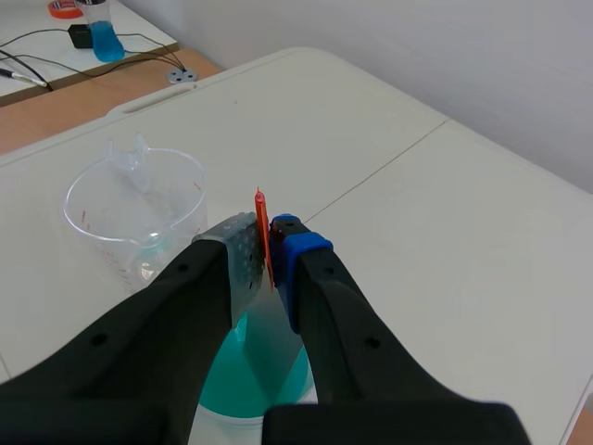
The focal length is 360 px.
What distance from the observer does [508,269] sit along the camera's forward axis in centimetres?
34.0

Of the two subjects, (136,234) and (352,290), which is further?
(136,234)

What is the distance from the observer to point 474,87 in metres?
0.518

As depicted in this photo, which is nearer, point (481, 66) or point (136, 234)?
point (136, 234)

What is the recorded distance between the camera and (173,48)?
979 millimetres

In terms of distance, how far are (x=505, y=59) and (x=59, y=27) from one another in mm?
1111

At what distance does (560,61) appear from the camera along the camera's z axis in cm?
43.1

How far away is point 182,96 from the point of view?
18.55 inches

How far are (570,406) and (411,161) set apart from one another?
0.272 m

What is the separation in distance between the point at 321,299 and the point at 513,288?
0.313m

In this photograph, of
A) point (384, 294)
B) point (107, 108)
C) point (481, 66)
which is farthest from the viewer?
point (107, 108)

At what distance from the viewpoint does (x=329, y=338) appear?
0.241 feet

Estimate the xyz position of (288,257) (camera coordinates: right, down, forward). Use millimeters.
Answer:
(-4, 10, 103)

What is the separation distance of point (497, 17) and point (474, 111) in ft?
0.416

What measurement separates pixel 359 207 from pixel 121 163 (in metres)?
0.224

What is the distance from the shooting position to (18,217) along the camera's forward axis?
0.332m

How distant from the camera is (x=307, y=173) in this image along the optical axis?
402 mm

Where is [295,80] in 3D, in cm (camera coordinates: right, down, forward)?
(-1.0, -20.2, 52.1)

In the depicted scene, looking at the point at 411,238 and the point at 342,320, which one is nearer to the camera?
the point at 342,320

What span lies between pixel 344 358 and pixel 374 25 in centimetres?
62.3

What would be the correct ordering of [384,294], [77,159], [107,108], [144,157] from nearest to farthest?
[144,157], [384,294], [77,159], [107,108]

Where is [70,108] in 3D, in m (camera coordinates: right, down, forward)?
(-0.509, -0.248, 0.789)

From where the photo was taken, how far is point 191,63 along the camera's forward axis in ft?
3.092
